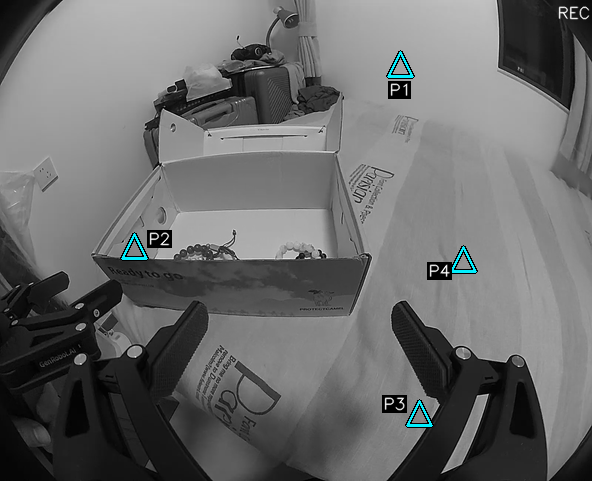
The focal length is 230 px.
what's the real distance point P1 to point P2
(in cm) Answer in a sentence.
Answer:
Point P2 lies at a distance from point P1 of about 129.4 cm.
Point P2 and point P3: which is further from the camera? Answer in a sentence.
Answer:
Seen from the camera, of point P2 and point P3 the further one is point P2.
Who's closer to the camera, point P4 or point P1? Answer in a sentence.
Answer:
Checking point P4 against point P1, the one with less depth is point P4.
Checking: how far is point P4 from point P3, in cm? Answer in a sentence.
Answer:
The direct distance between point P4 and point P3 works out to 27.8 cm.
